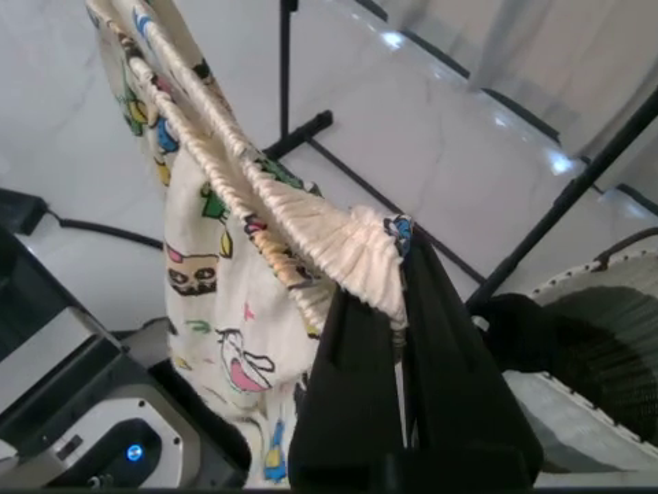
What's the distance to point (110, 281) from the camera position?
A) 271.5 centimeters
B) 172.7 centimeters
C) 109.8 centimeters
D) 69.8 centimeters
C
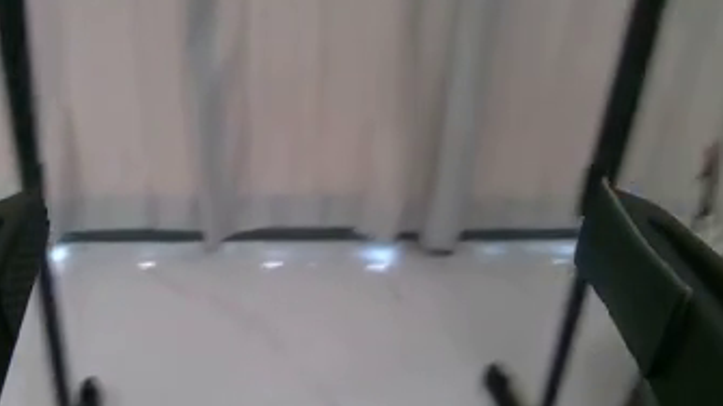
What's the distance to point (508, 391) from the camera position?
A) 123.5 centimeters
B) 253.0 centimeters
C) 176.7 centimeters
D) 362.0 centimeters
A
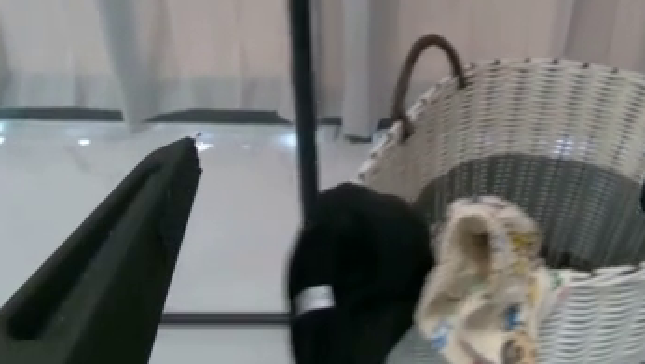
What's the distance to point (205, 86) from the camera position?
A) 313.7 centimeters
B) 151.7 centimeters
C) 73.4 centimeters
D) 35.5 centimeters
B
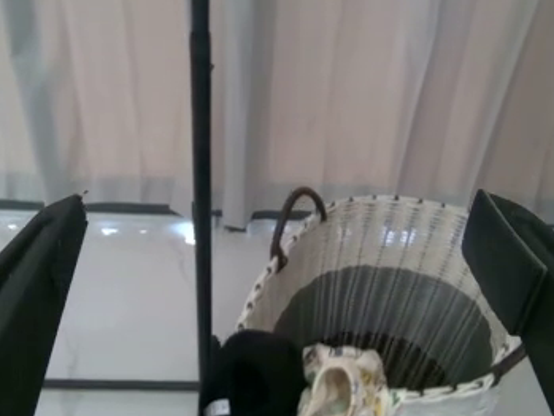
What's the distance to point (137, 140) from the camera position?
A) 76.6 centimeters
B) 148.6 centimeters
B
